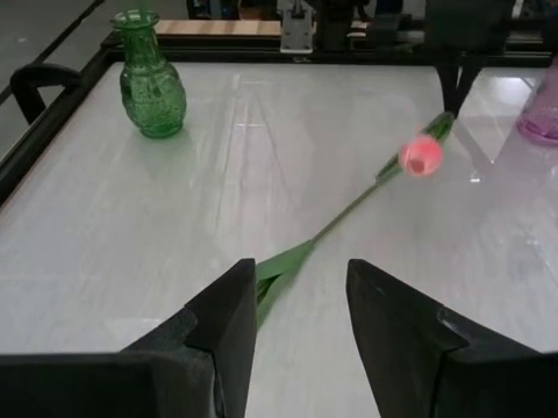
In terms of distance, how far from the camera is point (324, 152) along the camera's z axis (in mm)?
447

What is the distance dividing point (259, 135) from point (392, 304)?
413 millimetres

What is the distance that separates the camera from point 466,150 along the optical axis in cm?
45.3

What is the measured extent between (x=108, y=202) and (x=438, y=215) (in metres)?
0.34

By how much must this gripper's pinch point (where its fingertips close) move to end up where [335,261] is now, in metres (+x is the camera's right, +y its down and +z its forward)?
(0.043, 0.027, 0.228)

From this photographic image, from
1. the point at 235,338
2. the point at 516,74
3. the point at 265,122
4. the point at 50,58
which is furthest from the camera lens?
the point at 50,58

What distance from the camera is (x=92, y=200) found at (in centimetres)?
38.9

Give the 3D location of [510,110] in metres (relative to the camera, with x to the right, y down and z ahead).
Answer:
(0.312, -0.132, 0.515)

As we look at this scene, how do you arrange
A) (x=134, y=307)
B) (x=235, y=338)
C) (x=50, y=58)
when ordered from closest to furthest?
(x=235, y=338) < (x=134, y=307) < (x=50, y=58)

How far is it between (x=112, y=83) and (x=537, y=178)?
57.7cm

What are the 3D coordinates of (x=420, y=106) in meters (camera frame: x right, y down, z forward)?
(0.193, -0.141, 0.521)

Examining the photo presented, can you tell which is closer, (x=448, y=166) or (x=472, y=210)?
(x=472, y=210)

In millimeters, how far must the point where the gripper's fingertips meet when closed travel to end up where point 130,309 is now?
240

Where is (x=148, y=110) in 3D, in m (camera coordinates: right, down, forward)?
(-0.151, -0.113, 0.431)

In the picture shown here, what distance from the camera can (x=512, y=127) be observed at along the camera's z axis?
48.9cm

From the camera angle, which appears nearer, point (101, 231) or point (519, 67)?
point (101, 231)

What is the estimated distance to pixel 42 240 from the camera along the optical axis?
1.150ft

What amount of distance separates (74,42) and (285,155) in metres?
3.06

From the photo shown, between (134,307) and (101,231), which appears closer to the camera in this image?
(134,307)

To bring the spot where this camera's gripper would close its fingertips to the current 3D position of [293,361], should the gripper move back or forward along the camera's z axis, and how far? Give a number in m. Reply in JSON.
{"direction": "forward", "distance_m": 0.165}

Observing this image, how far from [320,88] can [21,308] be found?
45.2 cm

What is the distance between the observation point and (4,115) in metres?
2.07

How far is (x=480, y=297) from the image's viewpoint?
314 millimetres

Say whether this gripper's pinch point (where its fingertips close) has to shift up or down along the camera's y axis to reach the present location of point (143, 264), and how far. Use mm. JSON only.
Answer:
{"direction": "down", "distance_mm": 29}

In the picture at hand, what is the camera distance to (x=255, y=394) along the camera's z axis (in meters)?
0.26

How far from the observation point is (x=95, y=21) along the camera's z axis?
308.2 centimetres

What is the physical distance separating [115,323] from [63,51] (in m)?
3.04
